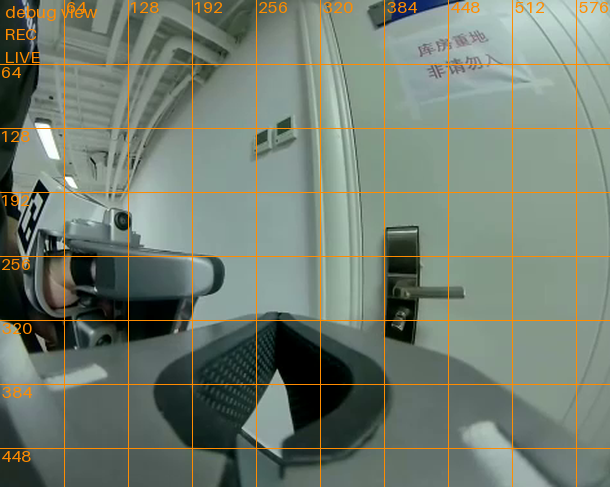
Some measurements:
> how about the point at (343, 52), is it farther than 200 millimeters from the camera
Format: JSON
{"value": true}
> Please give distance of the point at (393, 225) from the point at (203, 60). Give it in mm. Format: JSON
{"value_mm": 1385}
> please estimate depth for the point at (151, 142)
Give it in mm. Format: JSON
{"value_mm": 1794}
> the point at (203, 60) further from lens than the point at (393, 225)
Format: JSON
{"value": true}
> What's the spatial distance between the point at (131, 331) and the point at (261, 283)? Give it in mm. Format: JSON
{"value_mm": 577}
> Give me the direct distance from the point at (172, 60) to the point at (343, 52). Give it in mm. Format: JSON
{"value_mm": 1149}
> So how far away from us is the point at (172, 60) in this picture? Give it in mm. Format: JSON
{"value_mm": 745}
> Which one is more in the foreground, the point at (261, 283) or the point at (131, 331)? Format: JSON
{"value": "point at (131, 331)"}
